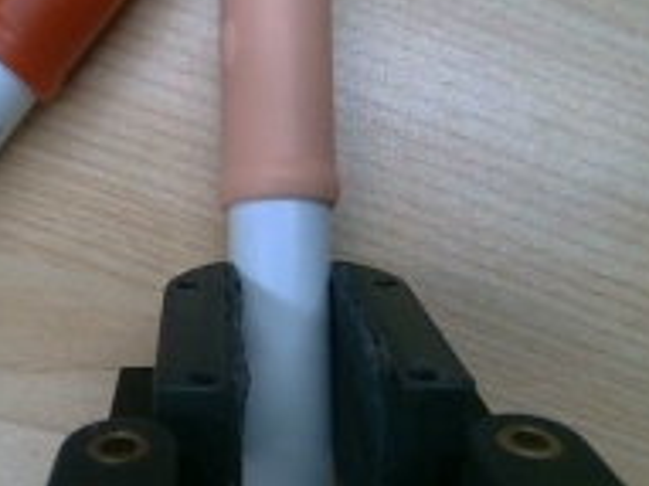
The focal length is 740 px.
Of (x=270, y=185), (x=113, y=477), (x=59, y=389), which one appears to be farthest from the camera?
(x=59, y=389)

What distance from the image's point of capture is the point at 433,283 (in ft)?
0.380

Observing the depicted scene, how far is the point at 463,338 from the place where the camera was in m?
0.115

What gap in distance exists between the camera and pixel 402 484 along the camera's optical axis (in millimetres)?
71

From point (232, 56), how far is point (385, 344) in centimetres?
4.0

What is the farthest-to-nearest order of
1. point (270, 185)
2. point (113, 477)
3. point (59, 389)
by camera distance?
1. point (59, 389)
2. point (270, 185)
3. point (113, 477)

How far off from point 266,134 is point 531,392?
5.8 cm

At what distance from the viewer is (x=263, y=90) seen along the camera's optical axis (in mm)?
88

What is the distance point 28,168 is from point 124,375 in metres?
0.038

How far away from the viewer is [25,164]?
11.2cm

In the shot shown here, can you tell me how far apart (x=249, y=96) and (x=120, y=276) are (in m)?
0.039

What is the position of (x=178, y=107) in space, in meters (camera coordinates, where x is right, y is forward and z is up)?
(-0.023, 0.116, 0.021)

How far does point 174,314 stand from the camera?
0.078 metres

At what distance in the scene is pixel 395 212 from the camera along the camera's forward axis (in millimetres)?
117

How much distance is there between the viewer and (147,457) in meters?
0.062

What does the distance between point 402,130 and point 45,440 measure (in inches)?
2.86

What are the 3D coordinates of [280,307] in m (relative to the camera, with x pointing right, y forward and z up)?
(-0.005, 0.087, -0.008)

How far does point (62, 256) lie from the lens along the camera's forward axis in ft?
0.361

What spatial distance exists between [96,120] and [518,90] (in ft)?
0.218

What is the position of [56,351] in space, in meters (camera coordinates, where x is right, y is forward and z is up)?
(-0.041, 0.108, -0.017)

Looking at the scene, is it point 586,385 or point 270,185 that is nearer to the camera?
point 270,185

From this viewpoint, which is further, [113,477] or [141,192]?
[141,192]
